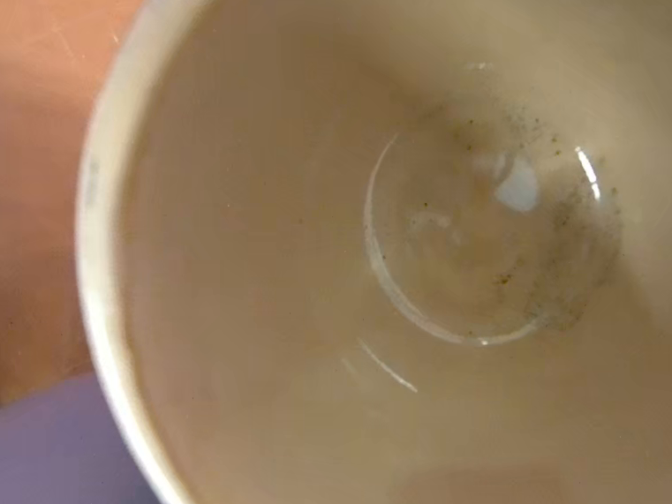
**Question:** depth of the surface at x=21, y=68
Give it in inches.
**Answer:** 6 inches

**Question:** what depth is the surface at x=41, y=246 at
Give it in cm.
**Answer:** 17 centimeters

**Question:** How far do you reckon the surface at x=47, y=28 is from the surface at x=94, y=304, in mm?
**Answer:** 115 millimeters

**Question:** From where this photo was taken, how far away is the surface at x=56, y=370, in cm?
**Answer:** 17 centimeters

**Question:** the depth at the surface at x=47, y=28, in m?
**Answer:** 0.16 meters

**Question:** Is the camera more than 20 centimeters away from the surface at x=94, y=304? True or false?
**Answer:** false

